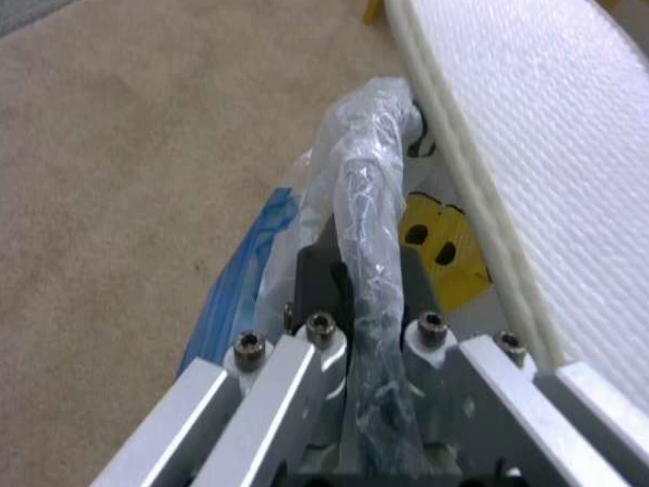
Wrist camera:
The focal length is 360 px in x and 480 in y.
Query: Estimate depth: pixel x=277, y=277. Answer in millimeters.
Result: Pixel x=277, y=277 sits about 134 mm away.
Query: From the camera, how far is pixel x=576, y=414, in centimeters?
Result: It's about 7.3 cm away.
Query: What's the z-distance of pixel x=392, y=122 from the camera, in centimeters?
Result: It's about 13.0 cm away.
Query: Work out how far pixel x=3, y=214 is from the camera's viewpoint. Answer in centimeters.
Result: Approximately 45.4 cm.
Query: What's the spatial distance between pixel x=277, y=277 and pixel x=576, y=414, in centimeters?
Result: approx 9.5 cm
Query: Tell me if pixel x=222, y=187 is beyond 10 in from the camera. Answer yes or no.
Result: Yes.
